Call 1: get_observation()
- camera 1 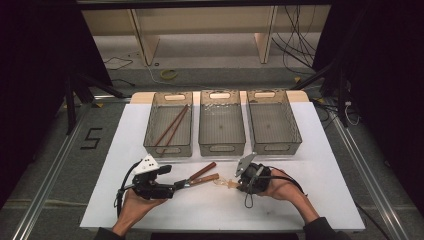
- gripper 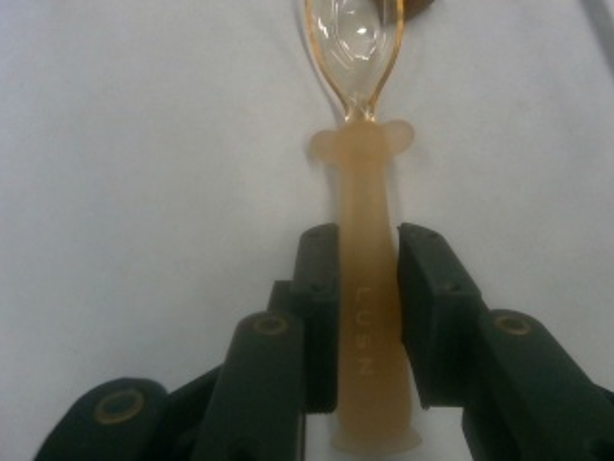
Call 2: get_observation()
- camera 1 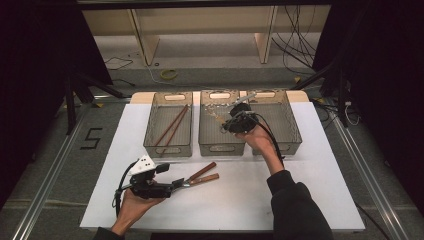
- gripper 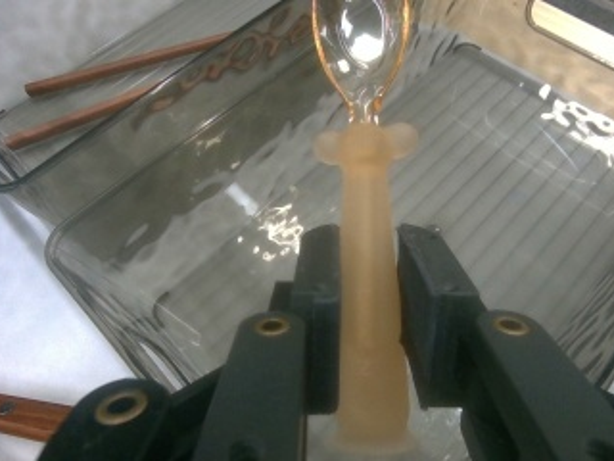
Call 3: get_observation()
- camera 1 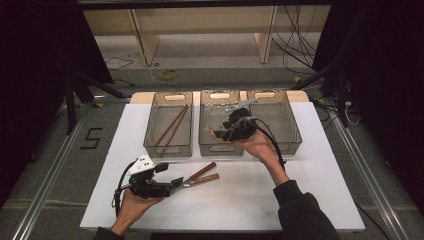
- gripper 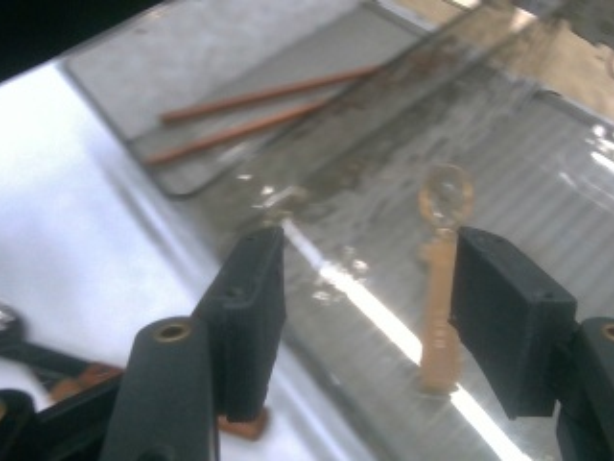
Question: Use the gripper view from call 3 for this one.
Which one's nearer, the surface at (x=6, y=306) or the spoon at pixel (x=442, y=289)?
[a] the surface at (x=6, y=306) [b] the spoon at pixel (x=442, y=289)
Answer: b

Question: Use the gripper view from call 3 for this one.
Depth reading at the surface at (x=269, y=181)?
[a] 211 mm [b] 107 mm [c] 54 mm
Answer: a

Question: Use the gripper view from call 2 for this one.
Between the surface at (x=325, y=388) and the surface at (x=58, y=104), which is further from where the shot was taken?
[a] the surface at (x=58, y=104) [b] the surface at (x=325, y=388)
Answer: a

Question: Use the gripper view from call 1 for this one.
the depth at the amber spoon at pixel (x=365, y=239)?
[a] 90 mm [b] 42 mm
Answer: a

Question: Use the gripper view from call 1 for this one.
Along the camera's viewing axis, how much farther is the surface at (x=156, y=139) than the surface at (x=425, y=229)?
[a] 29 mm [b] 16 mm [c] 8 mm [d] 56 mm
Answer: a

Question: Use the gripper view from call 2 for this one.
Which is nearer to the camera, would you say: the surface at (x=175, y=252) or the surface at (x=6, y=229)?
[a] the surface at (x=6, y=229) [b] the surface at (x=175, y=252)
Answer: b

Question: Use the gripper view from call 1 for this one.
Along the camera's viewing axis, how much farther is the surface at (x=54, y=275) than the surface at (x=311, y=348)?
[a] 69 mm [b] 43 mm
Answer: b

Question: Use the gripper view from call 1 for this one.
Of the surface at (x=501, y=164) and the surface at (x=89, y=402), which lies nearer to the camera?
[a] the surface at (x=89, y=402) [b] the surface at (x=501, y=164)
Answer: a

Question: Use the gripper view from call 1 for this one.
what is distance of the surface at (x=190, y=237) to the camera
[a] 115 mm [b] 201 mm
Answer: a

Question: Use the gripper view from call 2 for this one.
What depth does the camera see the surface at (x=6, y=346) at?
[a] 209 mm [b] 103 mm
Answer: a

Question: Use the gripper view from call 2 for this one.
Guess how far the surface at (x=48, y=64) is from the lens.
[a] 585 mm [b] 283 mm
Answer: b

